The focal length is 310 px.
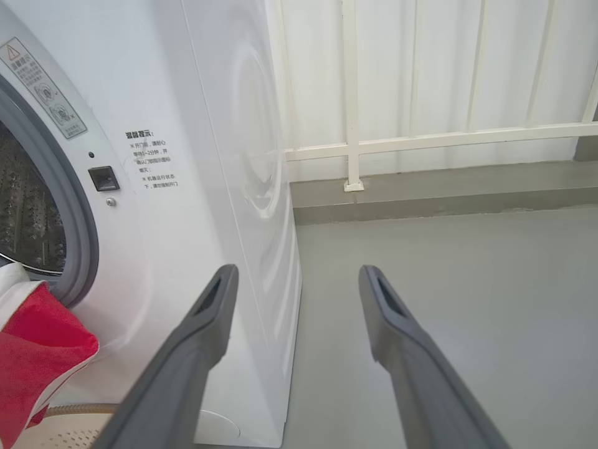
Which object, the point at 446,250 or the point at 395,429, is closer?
the point at 395,429

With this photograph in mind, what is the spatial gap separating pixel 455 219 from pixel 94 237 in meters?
1.009

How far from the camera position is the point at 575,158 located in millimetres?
1143

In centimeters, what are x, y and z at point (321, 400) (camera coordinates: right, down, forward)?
(3.7, 30.6, 51.7)

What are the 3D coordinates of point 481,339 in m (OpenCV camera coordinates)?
(0.353, 0.224, 0.594)

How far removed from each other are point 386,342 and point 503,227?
1037 millimetres

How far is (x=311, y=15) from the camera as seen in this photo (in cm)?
99.5

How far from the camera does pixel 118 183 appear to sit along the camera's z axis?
0.259 meters

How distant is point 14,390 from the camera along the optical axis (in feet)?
0.795

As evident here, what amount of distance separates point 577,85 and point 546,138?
180 mm

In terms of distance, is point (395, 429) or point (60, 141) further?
point (395, 429)

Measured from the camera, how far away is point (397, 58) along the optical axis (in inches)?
40.67

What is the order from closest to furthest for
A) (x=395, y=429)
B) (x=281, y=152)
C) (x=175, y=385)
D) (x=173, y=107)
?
(x=175, y=385) < (x=173, y=107) < (x=395, y=429) < (x=281, y=152)

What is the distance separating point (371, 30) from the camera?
3.299 feet

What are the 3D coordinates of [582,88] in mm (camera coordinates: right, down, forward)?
(932, -447, 1048)

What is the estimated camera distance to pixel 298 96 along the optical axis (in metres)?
1.097

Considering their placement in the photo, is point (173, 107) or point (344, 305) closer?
point (173, 107)

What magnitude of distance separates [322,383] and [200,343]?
1.781 feet

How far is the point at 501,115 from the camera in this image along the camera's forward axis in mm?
1097

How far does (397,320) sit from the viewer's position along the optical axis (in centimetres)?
8.0

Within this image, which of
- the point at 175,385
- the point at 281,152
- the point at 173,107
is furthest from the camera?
the point at 281,152

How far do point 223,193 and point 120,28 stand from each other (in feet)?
0.440

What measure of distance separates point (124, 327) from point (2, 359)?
110mm
